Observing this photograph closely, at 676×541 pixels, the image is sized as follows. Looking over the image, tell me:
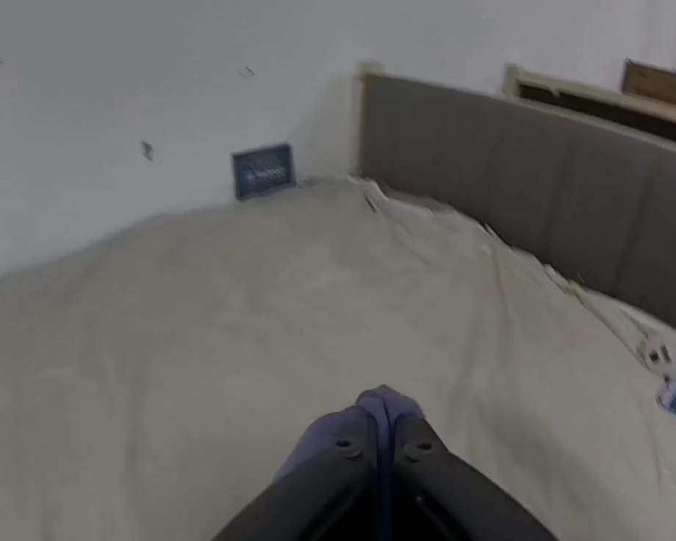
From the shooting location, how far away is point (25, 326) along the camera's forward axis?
2.056ft

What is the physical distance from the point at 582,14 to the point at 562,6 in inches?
9.98

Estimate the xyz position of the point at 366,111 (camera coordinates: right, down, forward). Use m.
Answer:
(0.072, -0.434, 1.086)

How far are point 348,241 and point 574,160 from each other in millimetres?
464

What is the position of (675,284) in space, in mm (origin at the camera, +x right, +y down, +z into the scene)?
(536, 34, 521)

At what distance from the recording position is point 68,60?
717 mm

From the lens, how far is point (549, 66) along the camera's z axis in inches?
67.04

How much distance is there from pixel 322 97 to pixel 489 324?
0.830 metres

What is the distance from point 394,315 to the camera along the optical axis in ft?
2.138

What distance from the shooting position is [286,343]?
610 mm

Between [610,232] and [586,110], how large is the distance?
1.059 meters

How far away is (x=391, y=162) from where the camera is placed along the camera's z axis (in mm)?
1051

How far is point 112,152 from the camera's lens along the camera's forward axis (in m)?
0.876

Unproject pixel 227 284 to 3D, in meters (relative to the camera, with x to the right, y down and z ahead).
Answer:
(-0.198, 0.027, 0.736)

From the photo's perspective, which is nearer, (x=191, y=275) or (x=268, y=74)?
(x=191, y=275)

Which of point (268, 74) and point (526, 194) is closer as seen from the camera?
point (526, 194)

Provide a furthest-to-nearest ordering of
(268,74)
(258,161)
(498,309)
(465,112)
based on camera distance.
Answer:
(258,161) → (268,74) → (465,112) → (498,309)

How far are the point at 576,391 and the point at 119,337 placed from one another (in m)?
0.688

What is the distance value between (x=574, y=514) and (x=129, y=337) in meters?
0.654

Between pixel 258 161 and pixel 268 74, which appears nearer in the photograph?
pixel 268 74

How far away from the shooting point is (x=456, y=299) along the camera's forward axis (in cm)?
67.2

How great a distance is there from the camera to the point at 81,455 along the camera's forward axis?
1.409ft

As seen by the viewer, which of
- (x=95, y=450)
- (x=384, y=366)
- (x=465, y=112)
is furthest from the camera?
(x=465, y=112)
